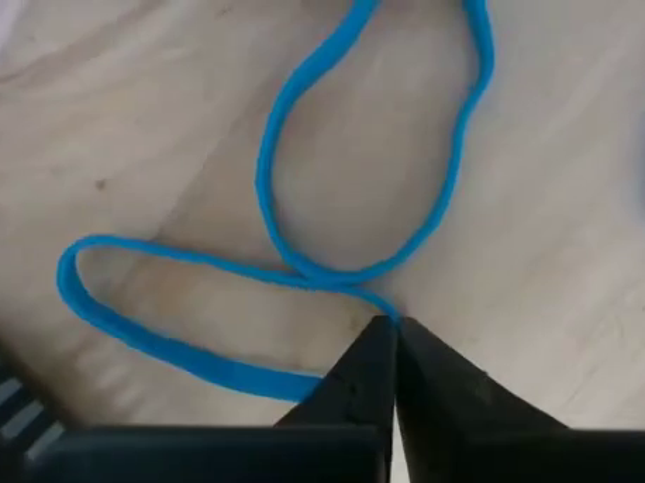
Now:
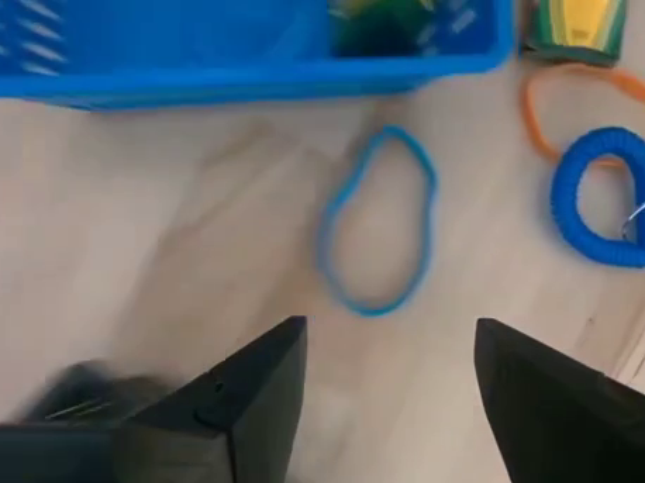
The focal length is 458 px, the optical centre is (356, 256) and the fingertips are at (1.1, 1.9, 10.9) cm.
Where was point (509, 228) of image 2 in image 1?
[598, 179]
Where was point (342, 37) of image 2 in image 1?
out of view
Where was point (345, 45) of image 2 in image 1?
out of view
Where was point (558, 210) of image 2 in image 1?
out of view
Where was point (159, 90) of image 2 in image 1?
out of view
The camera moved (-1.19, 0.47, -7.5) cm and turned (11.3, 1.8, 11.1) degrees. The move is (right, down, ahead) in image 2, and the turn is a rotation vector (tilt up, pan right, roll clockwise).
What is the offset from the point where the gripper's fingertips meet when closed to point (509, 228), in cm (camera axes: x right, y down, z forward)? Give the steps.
In image 1: (598, 179)
Lens distortion: small
Without the rotation = (598, 179) rotated by (-11.3, -1.8, -11.1) degrees = (565, 228)
Shift in x = 565 − 509 = 56 px
Pixels from centre = 565 − 356 = 209 px
Depth = (focal length × move right − pixels from centre × move ahead) ÷ shift = (458 × (-1.19) − 209 × (-7.5)) ÷ 56 = (-545.02 − (-1567.5)) ÷ 56 = 1022.48 ÷ 56 = 18.3 cm
Right of the camera = (x − centre x) × depth ÷ focal length = (509 − 356) × 18.3 ÷ 458 = 6.1 cm
Down from the camera = (y − centre y) × depth ÷ focal length = (228 − 256) × 18.3 ÷ 458 = -1.1 cm
From the fingertips = (right, down, depth) − fingertips = (6.1, -1.1, 18.3) − (1.1, 1.9, 10.9) = (5.0, -3.0, 7.4) cm
Between the fingers? no
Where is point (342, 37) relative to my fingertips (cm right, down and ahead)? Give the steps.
In image 1: out of view, so can't triangulate
Depth ≈ 14.4 cm
Right of the camera = (x − centre x) × depth ÷ focal length = (342 − 356) × 14.4 ÷ 458 = -0.4 cm
Down from the camera = (y − centre y) × depth ÷ focal length = (37 − 256) × 14.4 ÷ 458 = -6.9 cm
From the fingertips = (right, down, depth) − fingertips = (-0.4, -6.9, 14.4) − (1.1, 1.9, 10.9) = (-1.5, -8.8, 3.5) cm
Between the fingers? no
